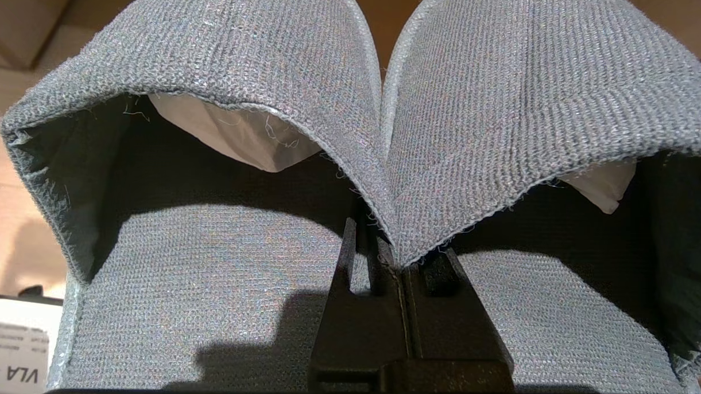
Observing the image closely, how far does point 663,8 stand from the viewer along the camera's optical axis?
1.975 ft

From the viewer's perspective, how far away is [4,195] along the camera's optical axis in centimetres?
68.5

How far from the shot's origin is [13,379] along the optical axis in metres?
0.38

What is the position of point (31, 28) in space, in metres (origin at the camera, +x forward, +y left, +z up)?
(0.756, 0.650, 0.343)

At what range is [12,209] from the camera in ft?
2.22

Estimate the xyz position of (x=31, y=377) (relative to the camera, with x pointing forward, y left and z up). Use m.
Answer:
(0.382, 0.327, -0.186)

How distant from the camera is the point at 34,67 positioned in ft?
2.56

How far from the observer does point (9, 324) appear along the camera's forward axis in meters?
0.40

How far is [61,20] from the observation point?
0.82 metres

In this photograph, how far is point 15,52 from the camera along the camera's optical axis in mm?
732

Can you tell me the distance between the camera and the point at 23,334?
1.294 feet
